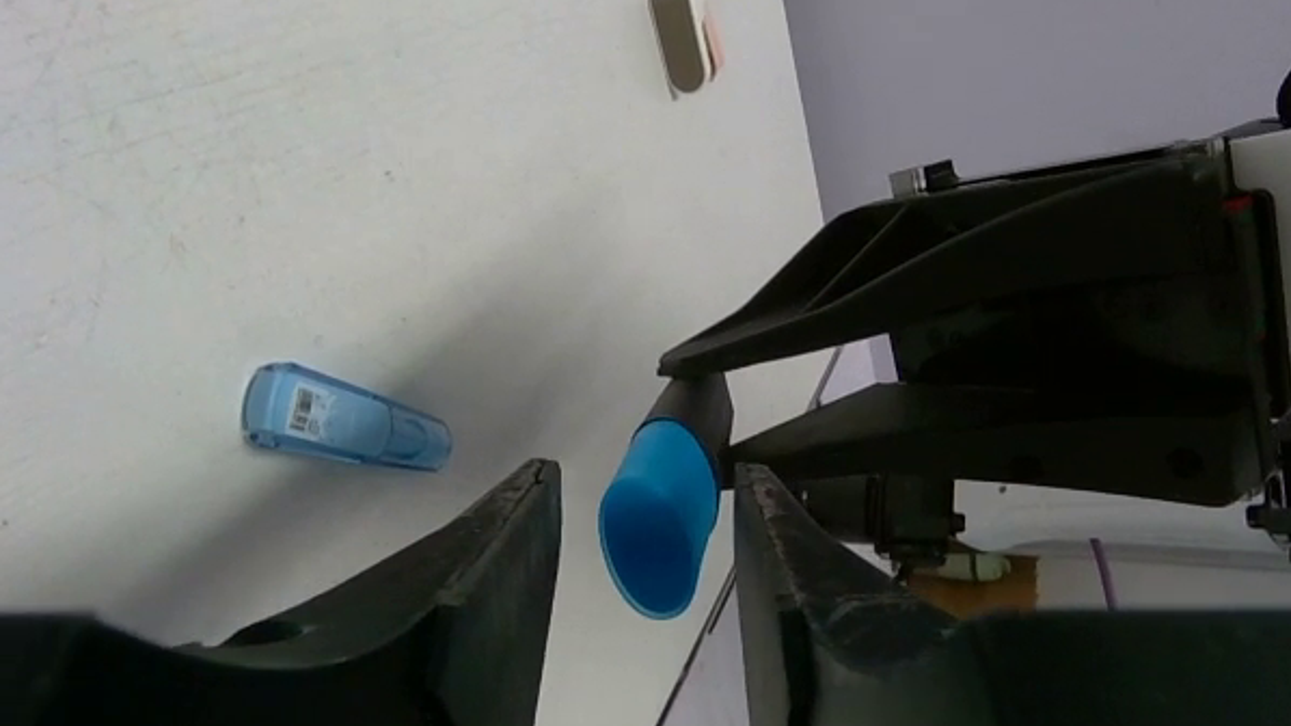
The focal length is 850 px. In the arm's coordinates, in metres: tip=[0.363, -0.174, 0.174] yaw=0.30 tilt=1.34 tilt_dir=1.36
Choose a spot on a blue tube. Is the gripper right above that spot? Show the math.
Blue tube: pixel (659, 508)
Where the gripper would land: (644, 481)
Gap right in the image ≈ -0.007 m
Gap up in the image ≈ -0.004 m
Image right, in the arm's axes = (cos(yaw), sin(yaw)) = (cos(0.30), sin(0.30)) = (0.955, 0.296)
Image up, in the arm's axes = (-sin(yaw), cos(yaw)) = (-0.296, 0.955)
Move = gap right × image right + gap up × image up = -0.007 × (0.955, 0.296) + (-0.004) × (-0.296, 0.955) = (-0.006, -0.006) m
Goal = tip + move = (0.363, -0.174) + (-0.006, -0.006) = (0.357, -0.180) m
Length of the move = √((-0.006)² + (-0.006)²) = 0.008 m
Lined up (within 0.02 m)? 0.008 < 0.02, so yes
